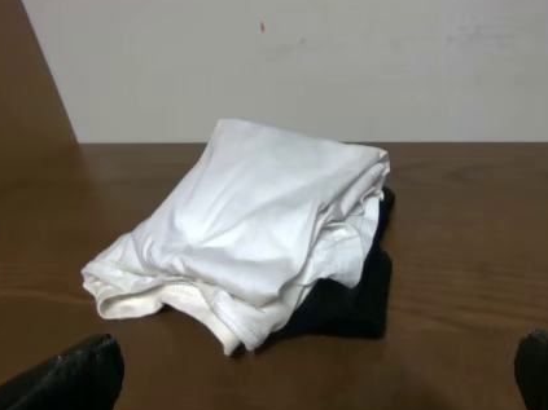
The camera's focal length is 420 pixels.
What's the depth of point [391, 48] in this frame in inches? 20.7
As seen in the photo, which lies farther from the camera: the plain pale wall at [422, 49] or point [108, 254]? plain pale wall at [422, 49]
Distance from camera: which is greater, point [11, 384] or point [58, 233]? point [58, 233]
